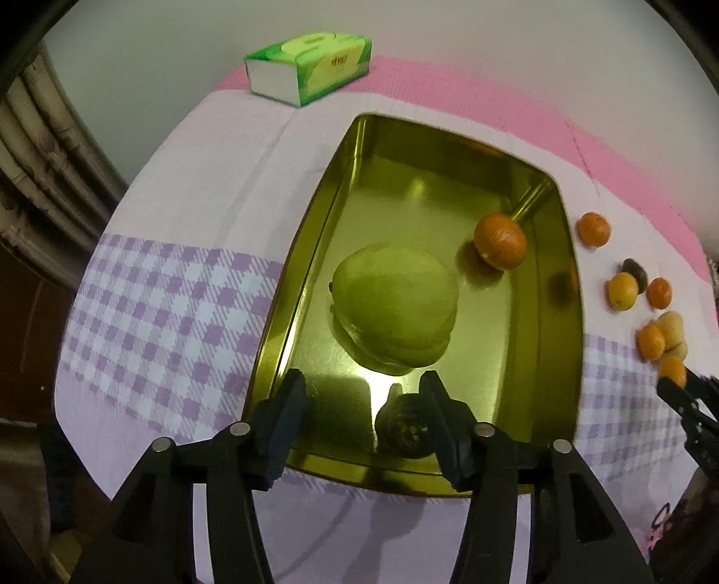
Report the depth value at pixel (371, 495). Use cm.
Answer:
About 13.6 centimeters.
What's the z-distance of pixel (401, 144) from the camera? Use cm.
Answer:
About 19.8 centimeters.
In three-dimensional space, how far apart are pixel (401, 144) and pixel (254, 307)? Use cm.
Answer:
About 16.9 centimeters.
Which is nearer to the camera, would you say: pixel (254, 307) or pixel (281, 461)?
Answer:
Pixel (281, 461).
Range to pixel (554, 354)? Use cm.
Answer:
About 14.9 centimeters.
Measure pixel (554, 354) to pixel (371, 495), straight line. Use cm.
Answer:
About 14.8 centimeters.
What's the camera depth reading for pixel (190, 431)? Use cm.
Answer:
About 13.9 centimeters.
